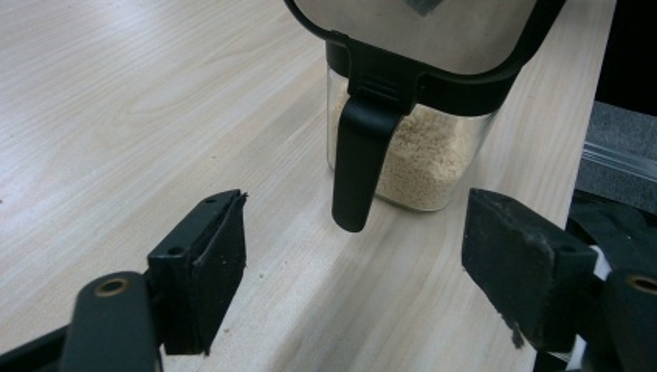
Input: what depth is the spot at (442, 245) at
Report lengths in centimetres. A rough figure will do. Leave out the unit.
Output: 16
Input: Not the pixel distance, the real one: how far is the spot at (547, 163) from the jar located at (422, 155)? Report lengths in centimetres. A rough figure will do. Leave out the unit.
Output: 10
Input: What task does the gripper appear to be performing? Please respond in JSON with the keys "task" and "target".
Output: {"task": "approaching an object to grasp it by its handle", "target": "clear container with a black handle"}
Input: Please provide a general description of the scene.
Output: A clear container with a black rim and handle stands on a light wood-grain table, holding a pale, granular material. Two black gripper fingers are open on either side of the lower part of the view, with the handle between them. A dark area is visible beyond the table's edge on the right.
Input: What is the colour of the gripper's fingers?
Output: Black
